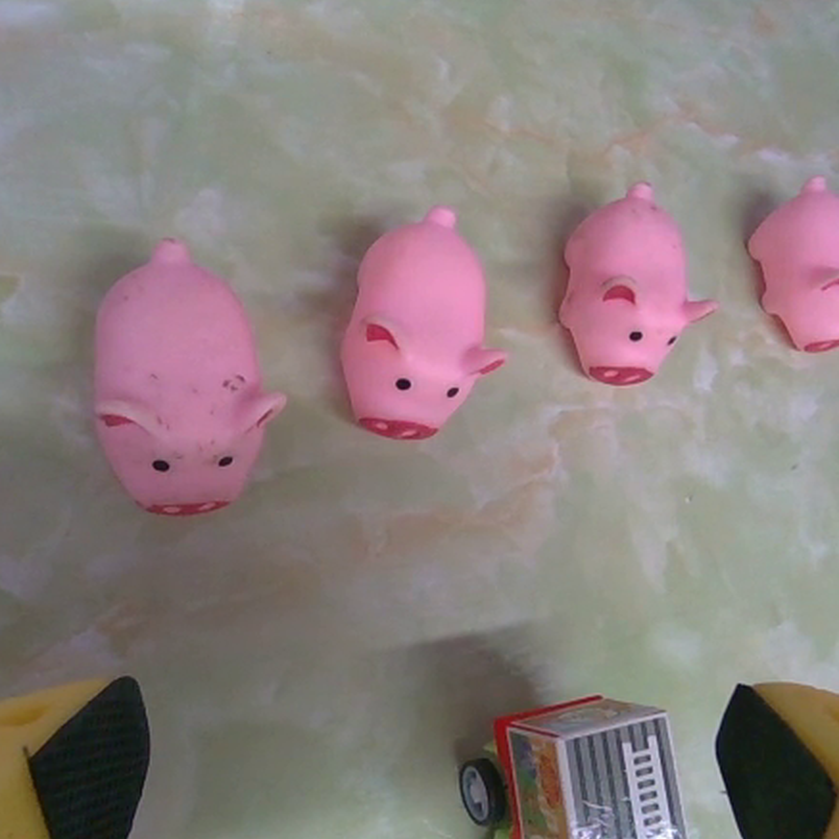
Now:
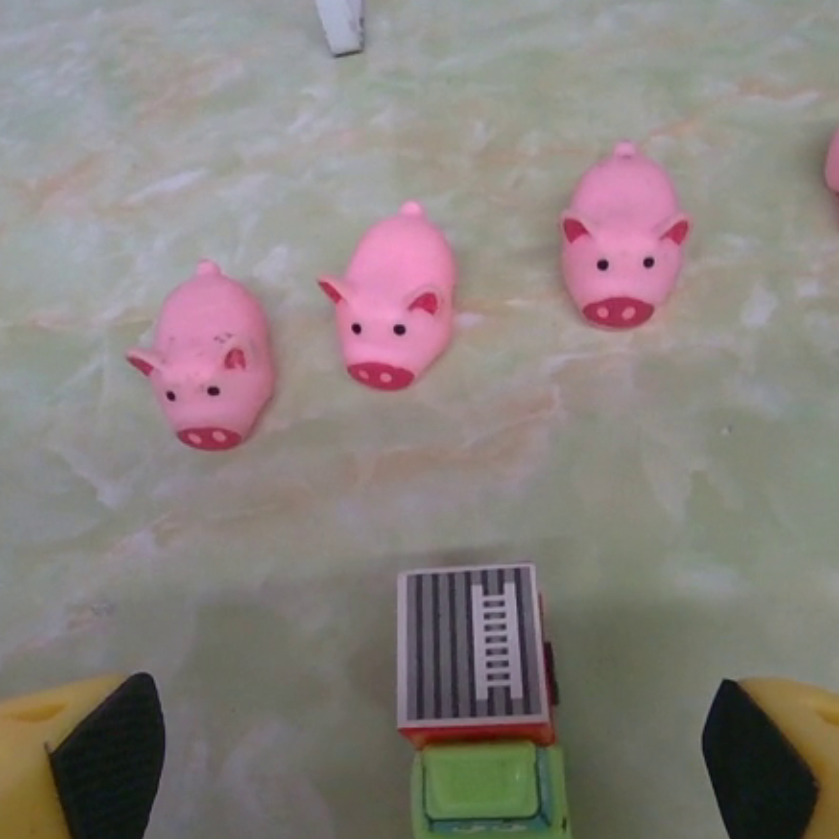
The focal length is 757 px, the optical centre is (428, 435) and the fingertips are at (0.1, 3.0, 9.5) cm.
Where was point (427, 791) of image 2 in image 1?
out of view
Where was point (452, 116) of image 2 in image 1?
[410, 39]
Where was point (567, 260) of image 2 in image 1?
[591, 313]
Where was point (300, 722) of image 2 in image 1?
out of view
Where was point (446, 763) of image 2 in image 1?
out of view
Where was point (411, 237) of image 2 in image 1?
[458, 266]
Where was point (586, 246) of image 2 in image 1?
[624, 312]
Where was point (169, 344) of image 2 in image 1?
[156, 388]
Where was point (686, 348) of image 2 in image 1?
[655, 409]
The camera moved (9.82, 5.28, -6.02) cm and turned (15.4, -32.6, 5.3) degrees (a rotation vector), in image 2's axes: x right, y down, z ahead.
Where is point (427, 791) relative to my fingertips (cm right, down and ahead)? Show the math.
In image 1: out of view, so can't triangulate
Depth by eye ≈ 13.2 cm
Right of the camera = (x − centre x) × depth ÷ focal length = (427 − 428) × 13.2 ÷ 757 = 0.0 cm
Down from the camera = (y − centre y) × depth ÷ focal length = (791 − 435) × 13.2 ÷ 757 = 6.2 cm
Offset = (right, down, depth) − fingertips = (0.0, 6.2, 13.2) − (0.1, 3.0, 9.5) = (-0.1, 3.2, 3.7) cm
Would closing now pinch that exact spot? no
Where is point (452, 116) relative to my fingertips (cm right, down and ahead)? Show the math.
In image 1: (410, 39)
Lens distortion: small
Without the rotation = (410, 39) rotated by (-15.4, 32.6, -5.3) degrees = (833, 221)
Shift in x = 833 − 452 = 381 px
Pixels from centre = 833 − 428 = 405 px
Depth = (focal length × move right − pixels from centre × move ahead) ÷ shift = (757 × 9.82 − 405 × (-6.02)) ÷ 381 = (7433.74 − (-2438.1)) ÷ 381 = 9871.84 ÷ 381 = 25.9 cm
Right of the camera = (x − centre x) × depth ÷ focal length = (452 − 428) × 25.9 ÷ 757 = 0.8 cm
Down from the camera = (y − centre y) × depth ÷ focal length = (116 − 435) × 25.9 ÷ 757 = -10.9 cm
Offset = (right, down, depth) − fingertips = (0.8, -10.9, 25.9) − (0.1, 3.0, 9.5) = (0.7, -13.9, 16.4) cm
Would closing now pinch that exact spot? no
